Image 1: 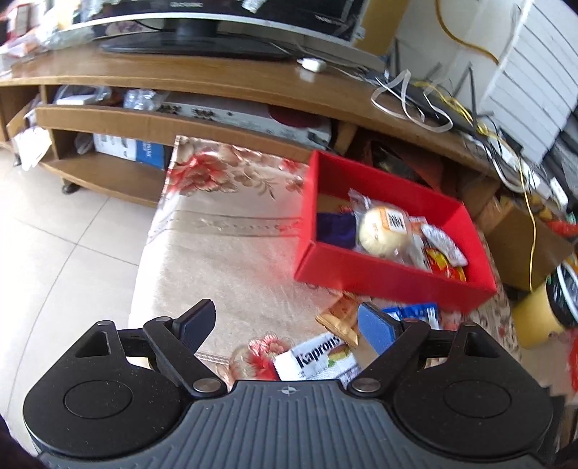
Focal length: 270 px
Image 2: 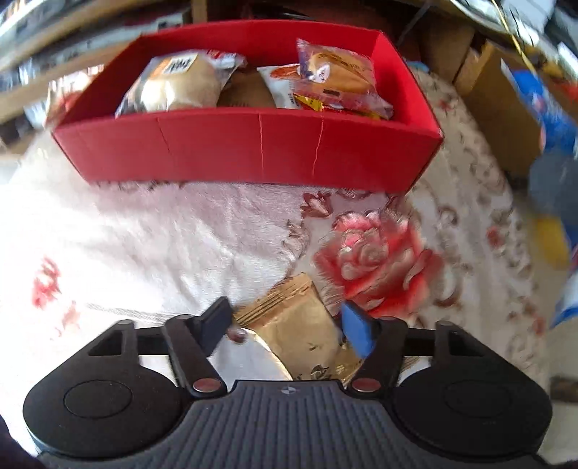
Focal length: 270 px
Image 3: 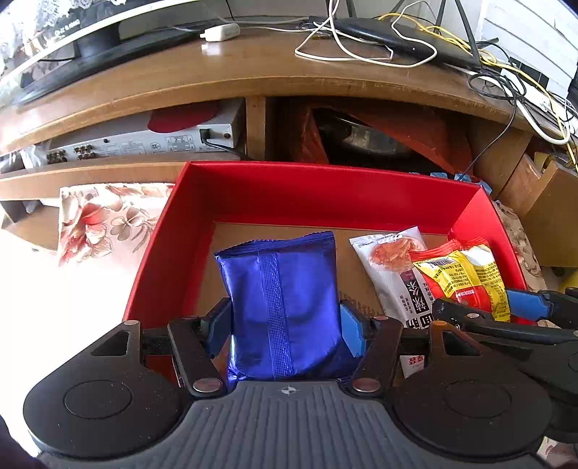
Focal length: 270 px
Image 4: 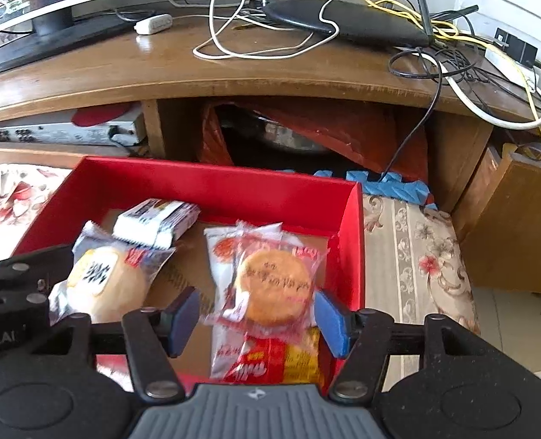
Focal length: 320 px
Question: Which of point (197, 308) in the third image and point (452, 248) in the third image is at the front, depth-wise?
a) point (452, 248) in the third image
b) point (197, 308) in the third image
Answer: a) point (452, 248) in the third image

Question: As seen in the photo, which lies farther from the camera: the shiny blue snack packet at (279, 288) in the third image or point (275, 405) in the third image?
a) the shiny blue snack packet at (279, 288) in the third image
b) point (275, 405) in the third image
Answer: a) the shiny blue snack packet at (279, 288) in the third image

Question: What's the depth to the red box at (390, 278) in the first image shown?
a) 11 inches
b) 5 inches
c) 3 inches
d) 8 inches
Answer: a) 11 inches

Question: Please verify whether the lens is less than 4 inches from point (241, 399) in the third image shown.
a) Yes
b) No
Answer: a) Yes

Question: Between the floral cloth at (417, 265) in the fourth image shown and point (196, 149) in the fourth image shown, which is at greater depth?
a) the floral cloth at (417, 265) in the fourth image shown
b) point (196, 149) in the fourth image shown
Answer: b) point (196, 149) in the fourth image shown

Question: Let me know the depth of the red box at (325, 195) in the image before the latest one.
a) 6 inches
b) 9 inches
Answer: b) 9 inches

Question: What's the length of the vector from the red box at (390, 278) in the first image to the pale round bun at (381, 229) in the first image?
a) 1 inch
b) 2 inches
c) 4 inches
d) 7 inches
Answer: b) 2 inches

